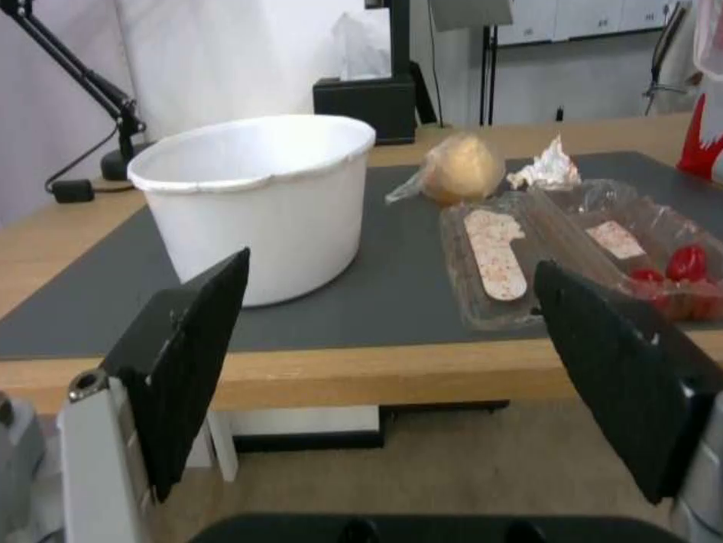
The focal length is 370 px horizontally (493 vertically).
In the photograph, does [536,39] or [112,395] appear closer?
[112,395]

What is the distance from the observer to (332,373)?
264 mm

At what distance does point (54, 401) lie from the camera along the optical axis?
0.28 m

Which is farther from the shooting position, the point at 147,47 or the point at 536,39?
the point at 536,39

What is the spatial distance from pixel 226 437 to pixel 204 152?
96.0 centimetres

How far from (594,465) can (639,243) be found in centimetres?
106.7

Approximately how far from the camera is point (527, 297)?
309 millimetres

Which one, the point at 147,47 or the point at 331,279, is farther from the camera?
the point at 147,47

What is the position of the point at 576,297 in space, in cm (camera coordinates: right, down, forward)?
(6.0, 0.5, 10.4)

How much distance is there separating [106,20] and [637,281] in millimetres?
1012

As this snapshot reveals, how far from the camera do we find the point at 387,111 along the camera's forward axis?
29.14 inches

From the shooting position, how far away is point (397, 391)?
265 millimetres

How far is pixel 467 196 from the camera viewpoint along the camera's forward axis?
1.524ft

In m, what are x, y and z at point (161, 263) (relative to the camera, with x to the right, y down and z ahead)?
(-0.216, -0.007, 0.400)

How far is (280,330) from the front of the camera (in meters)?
0.30

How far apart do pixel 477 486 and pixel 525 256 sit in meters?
0.95

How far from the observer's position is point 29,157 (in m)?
0.89
